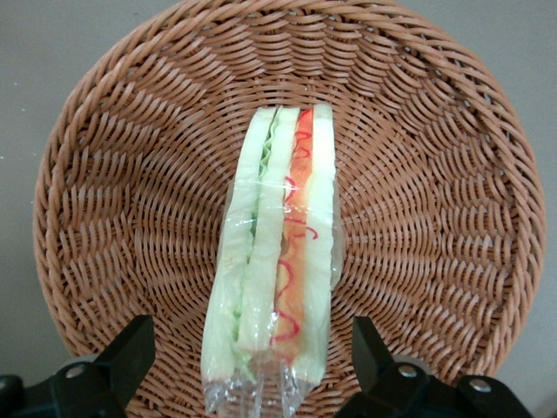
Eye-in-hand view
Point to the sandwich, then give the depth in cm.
277,261, 14.3 cm

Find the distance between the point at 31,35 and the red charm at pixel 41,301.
There isn't a red charm in this view.

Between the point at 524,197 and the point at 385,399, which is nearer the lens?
the point at 385,399

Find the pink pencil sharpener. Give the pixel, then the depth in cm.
I don't see a pink pencil sharpener.

